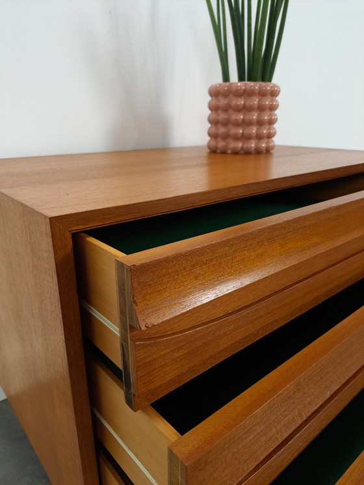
Operator: need width of the bubble textured vase at <242, 117>
Robot: Approximately 0.136 metres.
